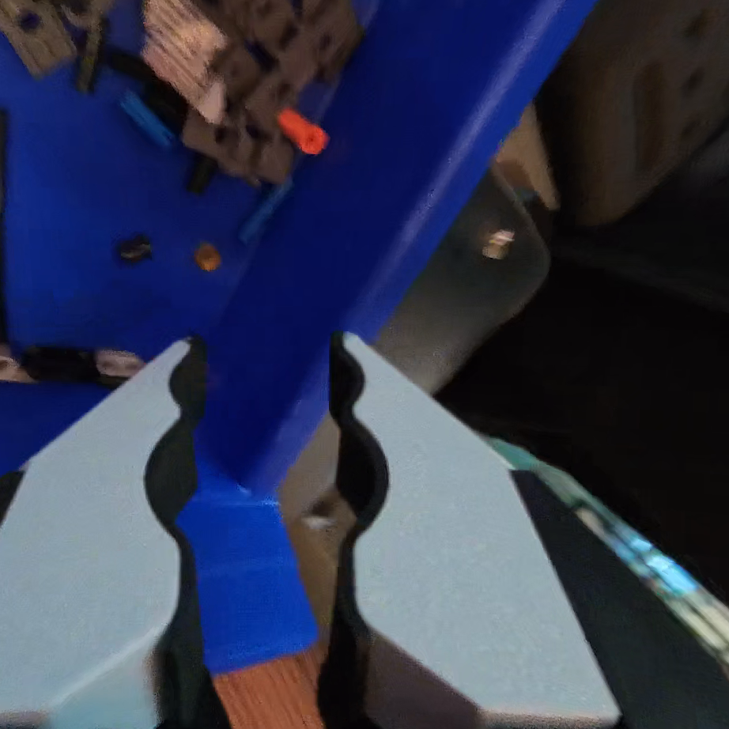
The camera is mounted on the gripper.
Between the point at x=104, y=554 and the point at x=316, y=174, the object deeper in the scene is the point at x=316, y=174.
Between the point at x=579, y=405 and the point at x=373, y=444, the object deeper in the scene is the point at x=579, y=405.
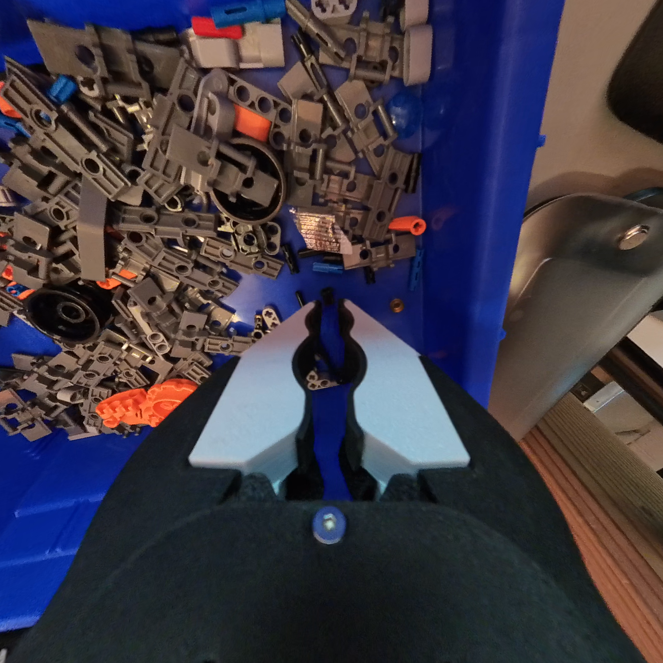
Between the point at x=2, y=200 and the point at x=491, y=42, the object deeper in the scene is the point at x=2, y=200.
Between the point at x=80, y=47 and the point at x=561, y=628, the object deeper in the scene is the point at x=80, y=47.
